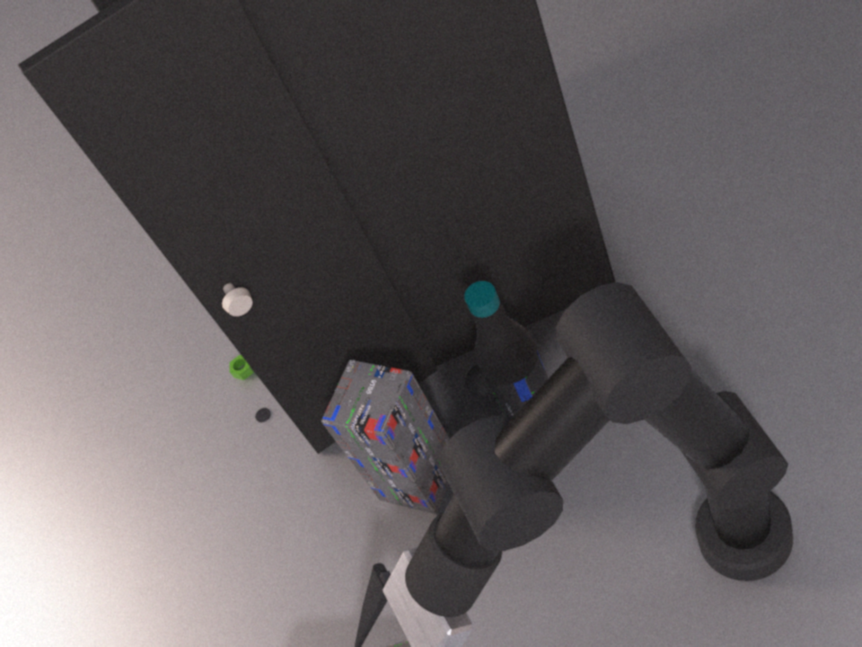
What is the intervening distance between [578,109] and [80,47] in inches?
31.25

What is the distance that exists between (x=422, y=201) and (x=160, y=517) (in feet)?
1.64

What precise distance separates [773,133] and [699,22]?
0.735 feet

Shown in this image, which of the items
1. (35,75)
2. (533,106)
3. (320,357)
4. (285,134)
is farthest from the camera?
(320,357)

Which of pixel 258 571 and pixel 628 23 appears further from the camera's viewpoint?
pixel 628 23

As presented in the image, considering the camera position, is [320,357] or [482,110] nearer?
[482,110]

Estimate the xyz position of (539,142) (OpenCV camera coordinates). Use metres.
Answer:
(0.105, -0.176, 1.154)

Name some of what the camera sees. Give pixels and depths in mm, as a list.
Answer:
- nut [241,372]: 1434 mm
- bottle [504,350]: 1159 mm

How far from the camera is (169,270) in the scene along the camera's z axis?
1.59m

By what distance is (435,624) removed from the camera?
951 mm

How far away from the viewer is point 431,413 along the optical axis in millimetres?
1215

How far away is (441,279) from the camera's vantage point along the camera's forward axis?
1262 millimetres

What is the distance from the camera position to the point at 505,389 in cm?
120.2

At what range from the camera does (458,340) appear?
1.35m

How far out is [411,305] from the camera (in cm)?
127.8

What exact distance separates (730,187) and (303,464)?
591 mm

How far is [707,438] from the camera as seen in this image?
92.2 centimetres

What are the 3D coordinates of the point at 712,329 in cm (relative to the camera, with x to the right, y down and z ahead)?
(30.6, 0.6, 129.4)
